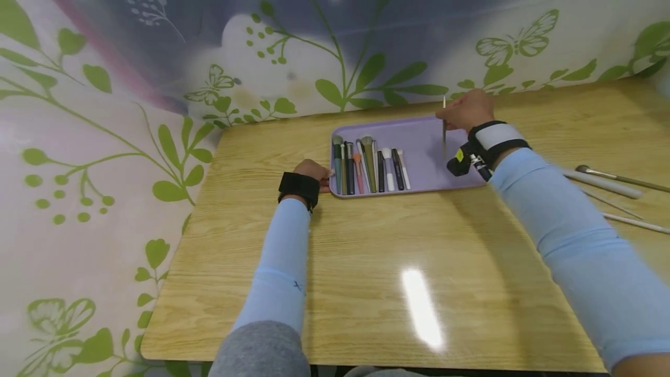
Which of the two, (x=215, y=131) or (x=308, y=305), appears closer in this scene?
(x=308, y=305)

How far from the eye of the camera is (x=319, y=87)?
1.895 ft

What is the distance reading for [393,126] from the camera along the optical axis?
1.972 feet

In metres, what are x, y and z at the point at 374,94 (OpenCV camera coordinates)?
(0.089, -0.233, 0.589)

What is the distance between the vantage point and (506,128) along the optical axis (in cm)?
34.4

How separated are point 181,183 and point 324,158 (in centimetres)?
30.2

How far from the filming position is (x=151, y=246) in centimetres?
46.3

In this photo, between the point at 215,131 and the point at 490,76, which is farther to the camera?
the point at 215,131

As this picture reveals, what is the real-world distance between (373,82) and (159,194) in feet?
1.577

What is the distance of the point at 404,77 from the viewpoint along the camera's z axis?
537 mm

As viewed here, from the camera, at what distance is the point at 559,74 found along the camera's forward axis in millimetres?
494

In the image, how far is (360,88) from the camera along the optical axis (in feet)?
1.869

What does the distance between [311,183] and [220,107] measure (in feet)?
1.270

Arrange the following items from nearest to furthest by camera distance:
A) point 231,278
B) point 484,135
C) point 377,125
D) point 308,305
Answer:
point 484,135 → point 308,305 → point 231,278 → point 377,125

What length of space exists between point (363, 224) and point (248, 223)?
23.5 cm

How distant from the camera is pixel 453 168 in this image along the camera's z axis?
411mm

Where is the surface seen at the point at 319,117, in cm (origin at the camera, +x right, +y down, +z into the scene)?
(-4.2, -20.8, 68.9)

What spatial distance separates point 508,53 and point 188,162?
2.171ft

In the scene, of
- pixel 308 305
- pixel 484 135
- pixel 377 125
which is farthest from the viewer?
pixel 377 125

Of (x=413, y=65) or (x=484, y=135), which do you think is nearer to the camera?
(x=484, y=135)

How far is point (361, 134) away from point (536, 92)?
407 mm

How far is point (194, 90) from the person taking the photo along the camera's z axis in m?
0.566

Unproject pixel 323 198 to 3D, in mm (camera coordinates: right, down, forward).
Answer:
(-23, 22, 530)
